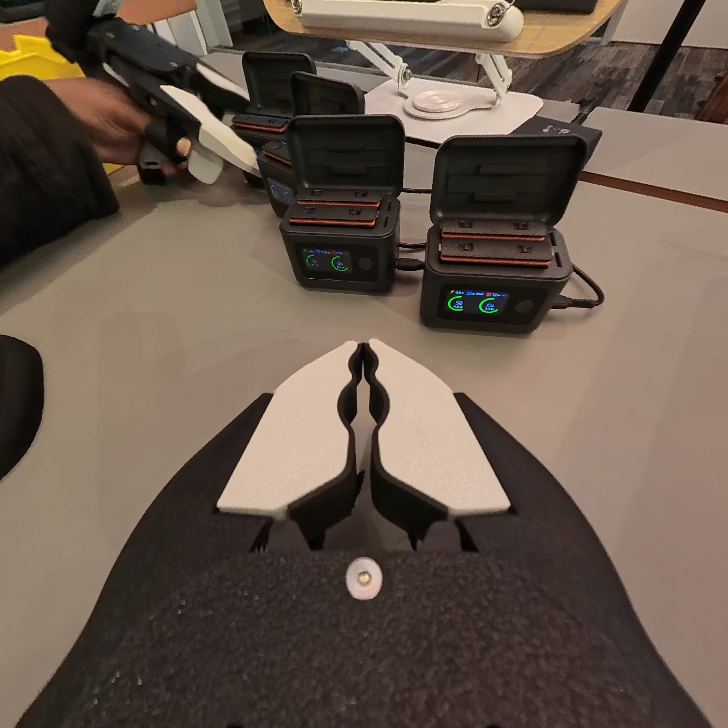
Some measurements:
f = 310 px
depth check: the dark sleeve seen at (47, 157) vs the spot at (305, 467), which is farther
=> Farther: the dark sleeve seen at (47, 157)
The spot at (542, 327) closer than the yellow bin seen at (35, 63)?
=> Yes.
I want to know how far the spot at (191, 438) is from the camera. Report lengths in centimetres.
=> Maybe 17.6 centimetres.
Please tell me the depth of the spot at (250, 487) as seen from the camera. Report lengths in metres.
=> The camera is 0.068 metres from the spot at (250, 487).
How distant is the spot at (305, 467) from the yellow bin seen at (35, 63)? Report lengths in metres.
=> Straight line: 0.455 metres.
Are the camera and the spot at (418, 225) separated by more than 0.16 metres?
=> Yes.
